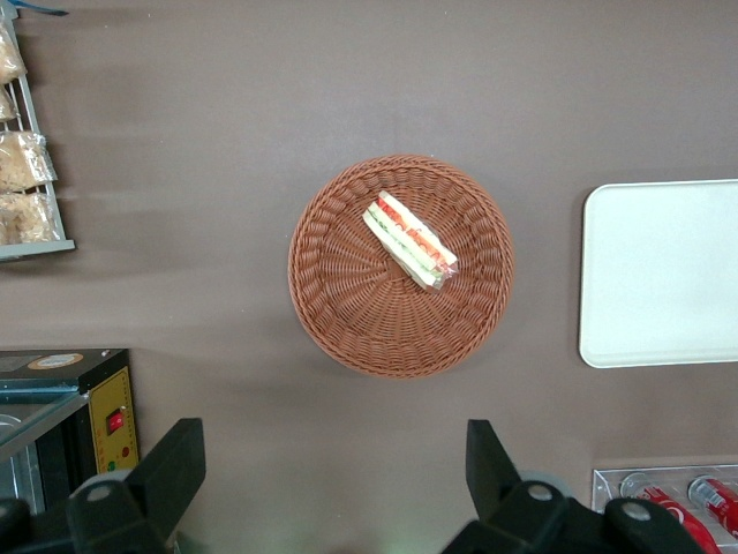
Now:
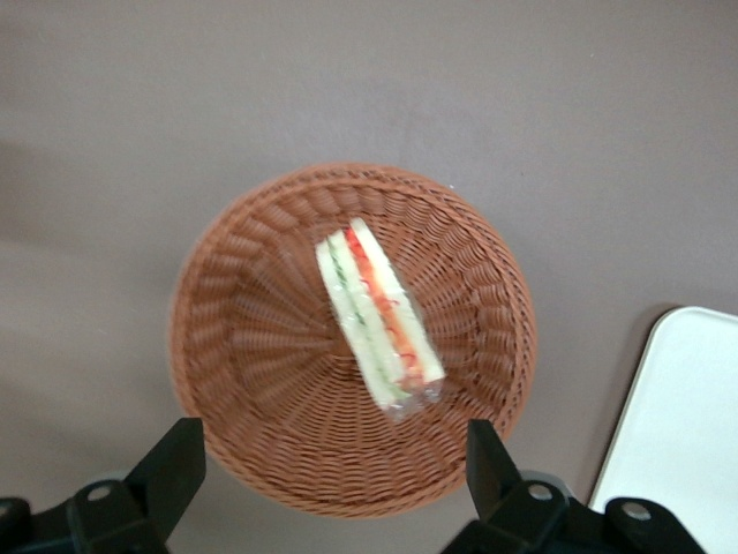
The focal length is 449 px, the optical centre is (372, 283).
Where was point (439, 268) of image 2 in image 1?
[439, 207]
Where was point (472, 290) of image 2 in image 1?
[463, 215]
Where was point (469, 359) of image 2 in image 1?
[474, 259]
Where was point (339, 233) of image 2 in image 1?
[373, 203]
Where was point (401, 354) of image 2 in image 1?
[431, 255]
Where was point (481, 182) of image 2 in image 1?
[449, 147]
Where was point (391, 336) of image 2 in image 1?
[422, 247]
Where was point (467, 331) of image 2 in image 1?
[467, 242]
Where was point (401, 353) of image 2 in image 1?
[431, 254]
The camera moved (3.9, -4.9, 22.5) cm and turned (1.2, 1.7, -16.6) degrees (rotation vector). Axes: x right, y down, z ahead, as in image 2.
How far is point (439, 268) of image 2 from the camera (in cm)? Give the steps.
Same point in image 1: (439, 207)
Lens distortion: small
Corrected for the turn = (439, 207) rotated by (-1.2, -1.7, 16.6) degrees = (443, 237)
Disparity in y = 237 - 268 = -31 px
Pixels from centre = 237 - 283 = -46 px
Depth = (focal length × move down - pixels from centre × move ahead) / disparity = (449 × (-4.9) - (-46) × 22.5) / (-31) = (-2200.1 - (-1035)) / (-31) = -1165.1 / (-31) = 37.6 cm
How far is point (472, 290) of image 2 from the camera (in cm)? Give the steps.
Same point in image 1: (463, 215)
Lens distortion: small
Corrected for the turn = (463, 215) rotated by (-1.2, -1.7, 16.6) degrees = (463, 251)
Disparity in y = 251 - 290 = -39 px
Pixels from centre = 251 - 283 = -32 px
Depth = (focal length × move down - pixels from centre × move ahead) / disparity = (449 × (-4.9) - (-32) × 22.5) / (-39) = (-2200.1 - (-720)) / (-39) = -1480.1 / (-39) = 38.0 cm
